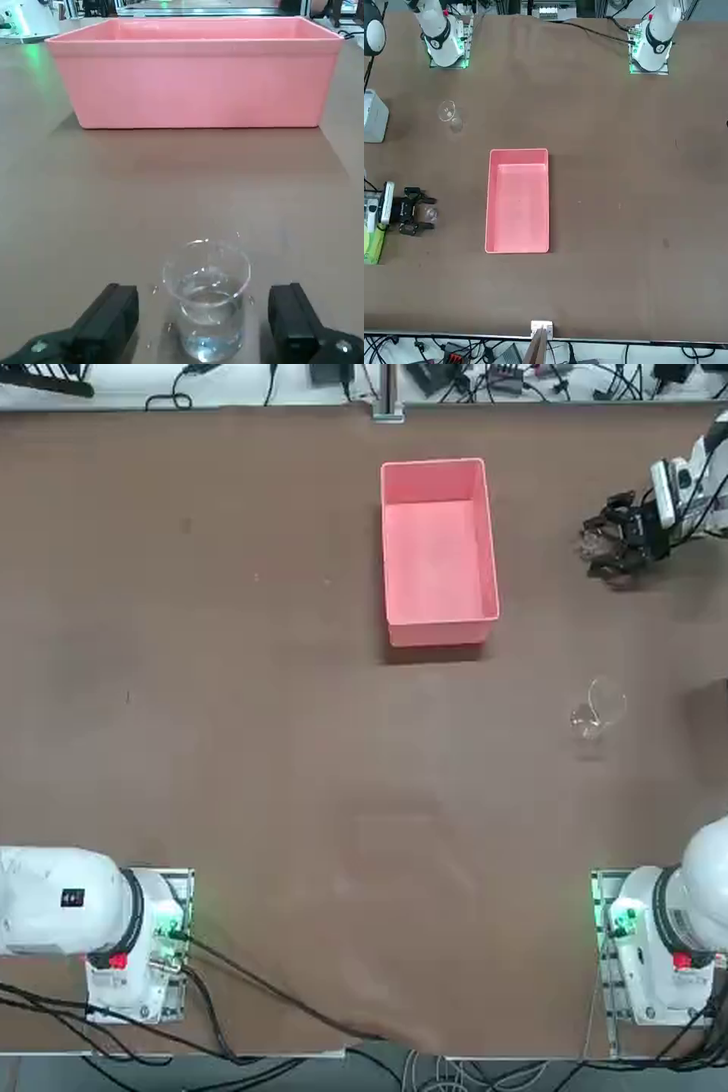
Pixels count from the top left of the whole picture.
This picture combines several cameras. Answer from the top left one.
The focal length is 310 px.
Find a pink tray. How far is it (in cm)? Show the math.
Position in the image: (195, 76)
Edges: (61, 73), (333, 71)
Size in the image = sqrt((333 - 61)**2 + (73 - 71)**2) = 272 px
Real size ~ 30.0 cm
Distance = focal length * real size / size in the image = 310 * 30.0 / 272 = 34.2 cm
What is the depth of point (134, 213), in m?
0.25
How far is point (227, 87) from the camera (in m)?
0.35
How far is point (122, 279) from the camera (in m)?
0.19
